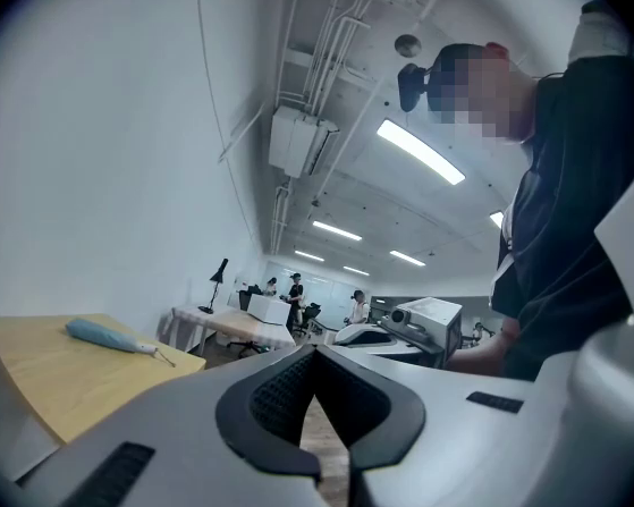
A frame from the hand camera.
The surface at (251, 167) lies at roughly 222 cm from the camera.
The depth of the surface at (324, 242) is 536 cm.
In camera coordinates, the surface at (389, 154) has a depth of 232 cm.
